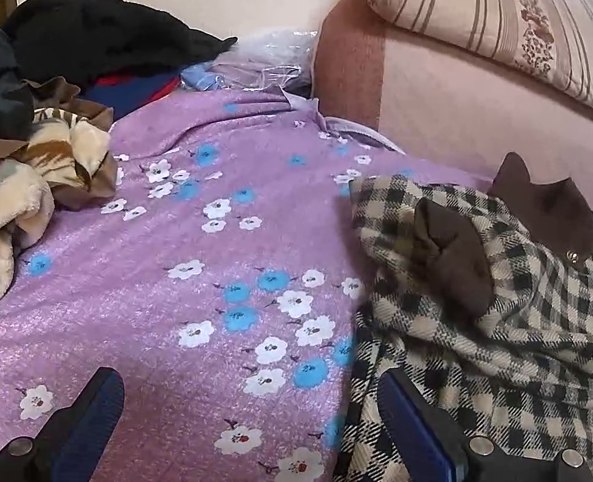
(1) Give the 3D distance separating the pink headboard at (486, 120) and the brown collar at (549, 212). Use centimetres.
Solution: 17.1 cm
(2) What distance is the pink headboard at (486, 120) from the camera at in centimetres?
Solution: 44.4 cm
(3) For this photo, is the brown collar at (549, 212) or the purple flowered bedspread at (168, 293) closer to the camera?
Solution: The purple flowered bedspread
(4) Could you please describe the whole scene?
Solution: A checked garment with dark brown trim lies on a purple cloth printed with white and blue flowers. Other fabrics are heaped at the upper left, near a clear plastic bag, and a striped cushion rests on a pinkish padded surface at the upper right. The dark tips of a gripper show at the bottom of the view.
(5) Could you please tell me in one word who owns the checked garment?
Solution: Unknown
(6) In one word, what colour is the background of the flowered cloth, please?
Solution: Purple
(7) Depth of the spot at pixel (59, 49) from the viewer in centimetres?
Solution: 37.9 cm
